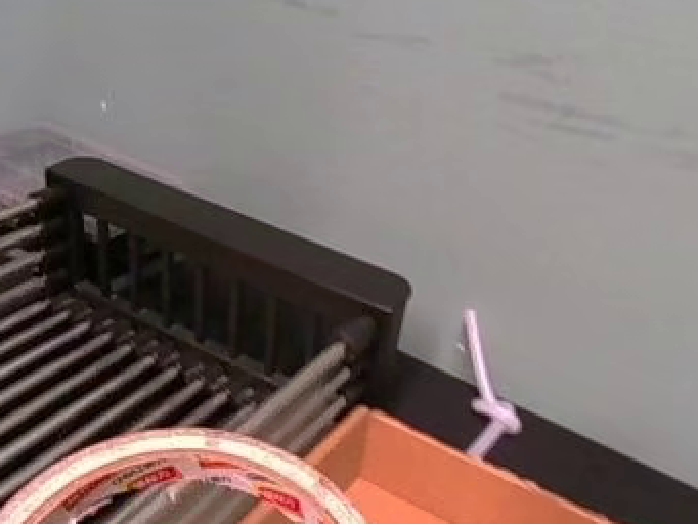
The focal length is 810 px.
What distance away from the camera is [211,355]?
41.7 cm

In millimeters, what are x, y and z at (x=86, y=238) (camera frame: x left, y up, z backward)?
(149, 13, -462)

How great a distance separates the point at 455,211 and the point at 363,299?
104mm

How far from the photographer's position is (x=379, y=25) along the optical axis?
42.3 centimetres

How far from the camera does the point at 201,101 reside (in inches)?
20.08

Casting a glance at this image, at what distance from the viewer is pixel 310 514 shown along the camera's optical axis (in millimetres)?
182

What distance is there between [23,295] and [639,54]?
331 mm

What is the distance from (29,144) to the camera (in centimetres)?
55.5

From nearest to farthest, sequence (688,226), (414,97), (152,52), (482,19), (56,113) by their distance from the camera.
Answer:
1. (688,226)
2. (482,19)
3. (414,97)
4. (152,52)
5. (56,113)

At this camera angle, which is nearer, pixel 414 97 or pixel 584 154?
pixel 584 154

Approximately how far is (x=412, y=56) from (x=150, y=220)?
15.6cm

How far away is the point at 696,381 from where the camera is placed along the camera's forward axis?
38.7cm

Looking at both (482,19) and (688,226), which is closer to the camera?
(688,226)

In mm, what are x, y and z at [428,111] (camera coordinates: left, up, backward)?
(-41, 77, -423)

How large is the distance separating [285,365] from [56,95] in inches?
12.17

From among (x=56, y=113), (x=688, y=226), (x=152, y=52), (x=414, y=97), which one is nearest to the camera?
(x=688, y=226)

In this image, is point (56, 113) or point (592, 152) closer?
point (592, 152)

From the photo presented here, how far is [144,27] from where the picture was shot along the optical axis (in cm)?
51.7

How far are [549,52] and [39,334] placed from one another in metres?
0.296

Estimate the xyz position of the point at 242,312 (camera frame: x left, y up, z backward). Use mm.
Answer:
(53, -25, -399)

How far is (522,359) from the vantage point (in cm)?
43.7

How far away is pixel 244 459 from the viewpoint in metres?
0.187

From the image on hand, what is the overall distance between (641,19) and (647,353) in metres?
0.157
